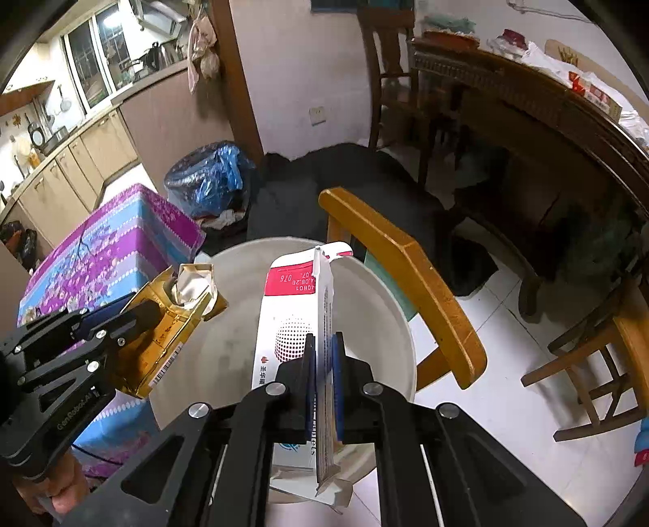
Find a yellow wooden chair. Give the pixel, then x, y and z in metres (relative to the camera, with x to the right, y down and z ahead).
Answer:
(405, 276), at (0.079, -0.001, 0.233)

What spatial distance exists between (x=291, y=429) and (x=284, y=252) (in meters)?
0.208

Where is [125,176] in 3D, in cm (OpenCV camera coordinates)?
(-209.4, -106.6, 185.2)

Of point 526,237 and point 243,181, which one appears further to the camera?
point 243,181

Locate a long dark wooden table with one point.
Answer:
(527,106)

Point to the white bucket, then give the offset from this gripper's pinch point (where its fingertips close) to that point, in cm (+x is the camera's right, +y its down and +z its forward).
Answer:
[227,352], offset (-13.4, 6.9, 18.8)

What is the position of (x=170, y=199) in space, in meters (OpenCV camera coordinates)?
(-0.664, -0.336, 0.895)

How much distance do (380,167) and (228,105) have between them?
2.654 feet

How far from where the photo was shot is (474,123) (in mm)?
434

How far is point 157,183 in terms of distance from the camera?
1.083 meters

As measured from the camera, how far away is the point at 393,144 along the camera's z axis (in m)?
1.383

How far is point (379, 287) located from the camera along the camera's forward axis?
0.220 metres

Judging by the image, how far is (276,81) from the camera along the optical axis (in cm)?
82.4

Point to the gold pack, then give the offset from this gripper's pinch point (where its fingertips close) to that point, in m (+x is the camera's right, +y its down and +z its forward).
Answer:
[175,320], offset (-0.096, -0.009, 0.009)

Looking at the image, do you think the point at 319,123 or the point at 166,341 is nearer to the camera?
the point at 166,341

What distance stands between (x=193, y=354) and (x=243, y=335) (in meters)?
0.089

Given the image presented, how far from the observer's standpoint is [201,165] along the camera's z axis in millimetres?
854

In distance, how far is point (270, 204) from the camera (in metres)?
0.869

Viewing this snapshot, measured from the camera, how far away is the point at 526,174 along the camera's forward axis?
1.899 ft

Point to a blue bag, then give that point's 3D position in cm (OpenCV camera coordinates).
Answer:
[211, 182], at (-44.0, -36.9, 85.7)

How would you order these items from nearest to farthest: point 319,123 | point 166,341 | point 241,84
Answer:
point 166,341
point 241,84
point 319,123

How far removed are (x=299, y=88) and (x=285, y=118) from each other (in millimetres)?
166
